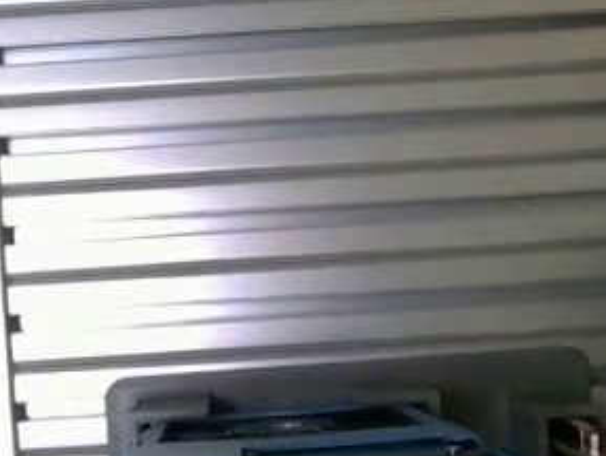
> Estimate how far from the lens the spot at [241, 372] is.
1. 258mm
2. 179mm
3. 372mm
3
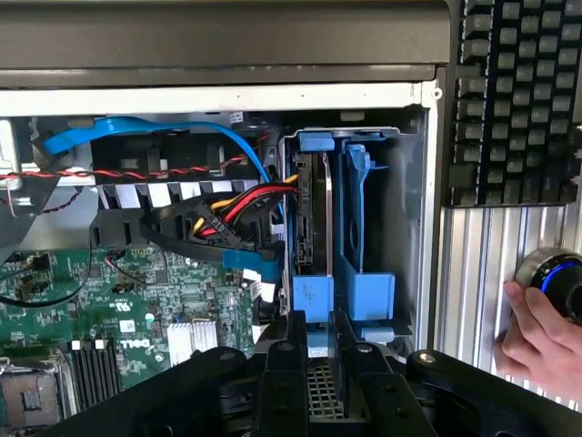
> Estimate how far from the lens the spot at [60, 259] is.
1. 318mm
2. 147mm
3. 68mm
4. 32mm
1
